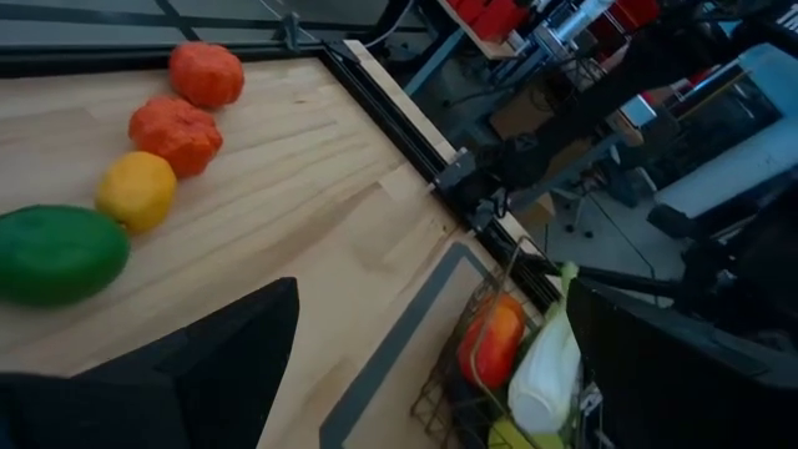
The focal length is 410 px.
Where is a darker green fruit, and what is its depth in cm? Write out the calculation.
Pixel: (65, 245)
Edge pixels: (64, 206), (64, 303)
Size in pixels = 303 - 206 = 97 px
Physical size ≈ 6.5 cm
Depth = focal length × physical size / size in pixels = 410 × 6.5 / 97 = 27.5 cm
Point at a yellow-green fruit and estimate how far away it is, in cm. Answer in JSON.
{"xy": [137, 187], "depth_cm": 32.0}
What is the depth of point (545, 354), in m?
0.354
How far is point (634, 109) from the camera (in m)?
1.998
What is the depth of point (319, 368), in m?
0.391
